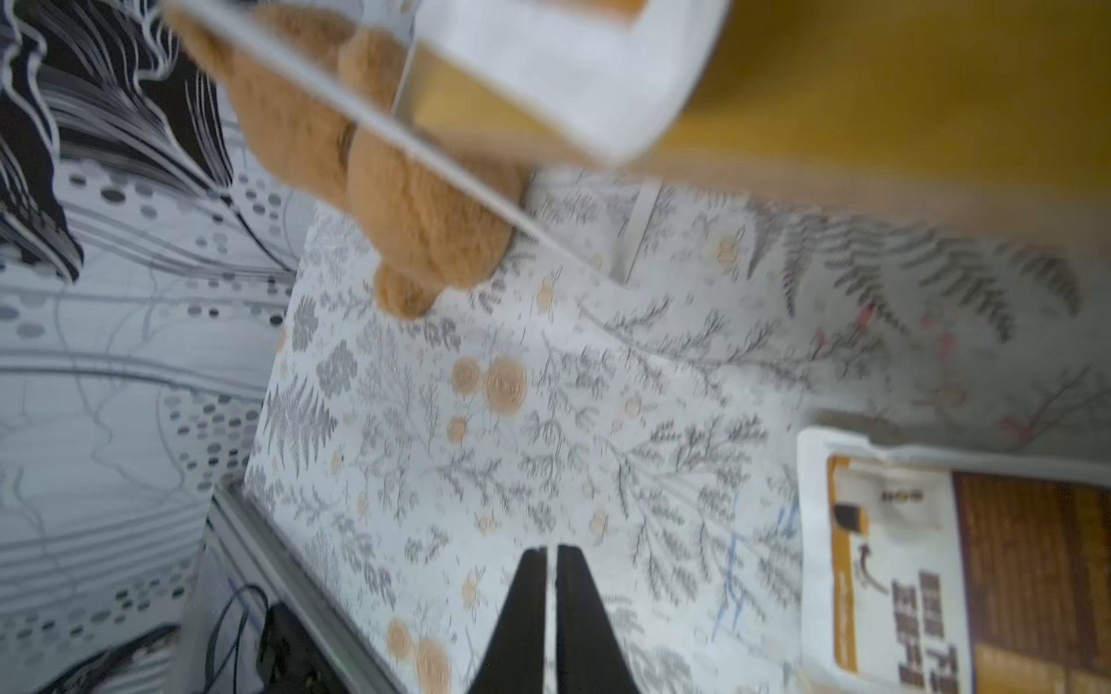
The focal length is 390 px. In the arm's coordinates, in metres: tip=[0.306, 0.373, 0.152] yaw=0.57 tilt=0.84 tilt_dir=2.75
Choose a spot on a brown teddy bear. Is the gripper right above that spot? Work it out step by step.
Brown teddy bear: at (437, 237)
Going straight down, the gripper lands at: (690, 495)
Gap right in the image ≈ -0.117 m
Gap up in the image ≈ 0.134 m
Image right, in the arm's axes = (cos(yaw), sin(yaw)) = (cos(0.57), sin(0.57)) = (0.842, 0.540)
Image up, in the arm's axes = (-sin(yaw), cos(yaw)) = (-0.540, 0.842)
Move = gap right · image right + gap up · image up = -0.117 · (0.842, 0.540) + 0.134 · (-0.540, 0.842) = (-0.171, 0.050) m
New position = tip + move = (0.306, 0.373) + (-0.171, 0.050) = (0.135, 0.423) m
Distance to move = √((-0.171)² + 0.050²) = 0.178 m
Lined up (within 0.02 m)? 0.178 ≥ 0.02, so no
